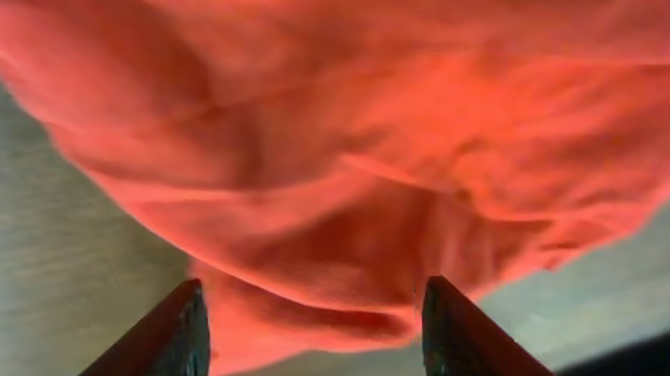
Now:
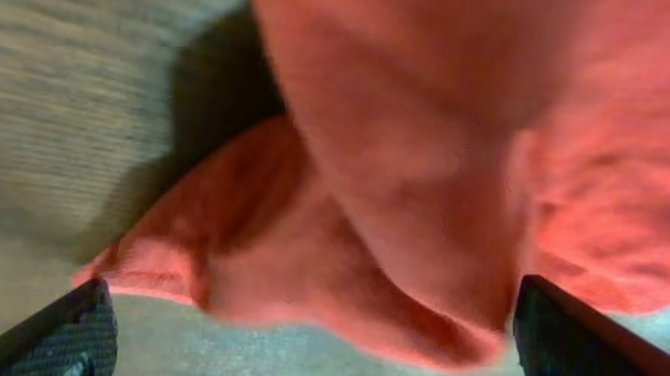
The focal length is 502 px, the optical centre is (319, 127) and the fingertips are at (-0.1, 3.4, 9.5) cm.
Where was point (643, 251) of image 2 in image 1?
[577, 187]
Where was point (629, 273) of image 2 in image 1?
[583, 207]
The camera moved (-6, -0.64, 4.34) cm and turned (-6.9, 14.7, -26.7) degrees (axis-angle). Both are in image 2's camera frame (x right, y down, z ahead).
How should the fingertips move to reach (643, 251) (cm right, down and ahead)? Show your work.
Match in image 1: (577, 187)
Lens distortion: small
Corrected for the turn = (577, 187) rotated by (6.9, -14.7, 26.7) degrees = (397, 196)
Parallax in x = 397 - 643 = -246 px
Pixels from centre = 397 - 319 = 78 px
Depth = (focal length * move right - pixels from centre * move ahead) / parallax = (502 * (-6) - 78 * 4.34) / (-246) = (-3012 - 338.52) / (-246) = -3350.52 / (-246) = 13.6 cm
Right of the camera = (x - centre x) * depth / focal length = (643 - 319) * 13.6 / 502 = 8.8 cm
Down from the camera = (y - centre y) * depth / focal length = (251 - 127) * 13.6 / 502 = 3.4 cm
Offset = (right, down, depth) - fingertips = (8.8, 3.4, 13.6) - (-0.1, 3.4, 9.5) = (8.9, 0.0, 4.1) cm
Between the fingers? no
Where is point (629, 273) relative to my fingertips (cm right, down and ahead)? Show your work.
Match in image 1: (583, 207)
Lens distortion: small
Corrected for the turn = (583, 207) rotated by (6.9, -14.7, 26.7) degrees = (393, 214)
Parallax in x = 393 - 629 = -236 px
Pixels from centre = 393 - 319 = 74 px
Depth = (focal length * move right - pixels from centre * move ahead) / parallax = (502 * (-6) - 74 * 4.34) / (-236) = (-3012 - 321.16) / (-236) = -3333.16 / (-236) = 14.1 cm
Right of the camera = (x - centre x) * depth / focal length = (629 - 319) * 14.1 / 502 = 8.7 cm
Down from the camera = (y - centre y) * depth / focal length = (273 - 127) * 14.1 / 502 = 4.1 cm
Offset = (right, down, depth) - fingertips = (8.7, 4.1, 14.1) - (-0.1, 3.4, 9.5) = (8.8, 0.7, 4.6) cm
Between the fingers? no
